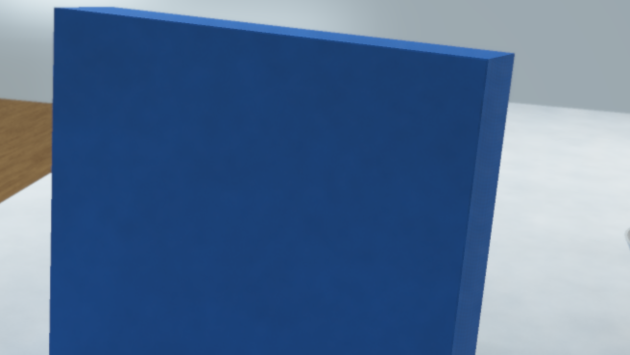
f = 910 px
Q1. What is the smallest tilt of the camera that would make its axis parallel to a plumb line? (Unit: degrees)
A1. 77 deg

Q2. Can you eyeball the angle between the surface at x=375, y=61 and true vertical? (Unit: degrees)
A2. 0 deg

